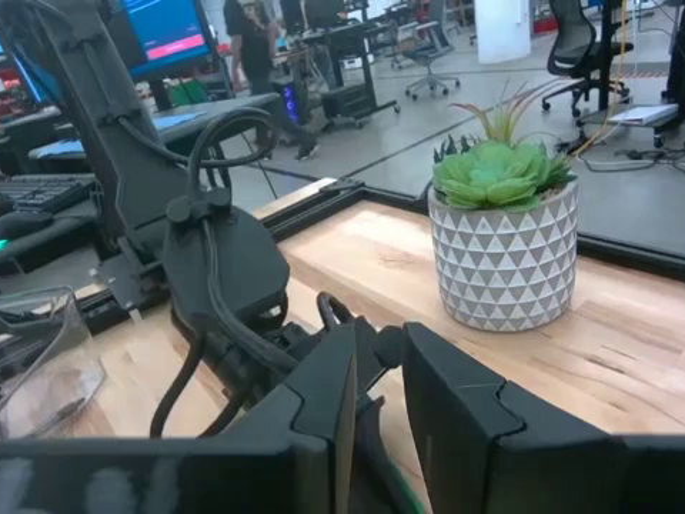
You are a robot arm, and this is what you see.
(1) Distance from camera to the spot at (667, 361) minus distance to the spot at (209, 222): what is it (cm)? Just the number.
Solution: 12.5
(2) Is the spot at (330, 227) located more distant from the camera compared to the spot at (6, 156)?
Solution: No.
(3) Does the spot at (557, 94) lie beyond 210 centimeters of the camera?
Solution: Yes.
(4) depth of the spot at (156, 386)
[cm] Just the number.
Solution: 48.5
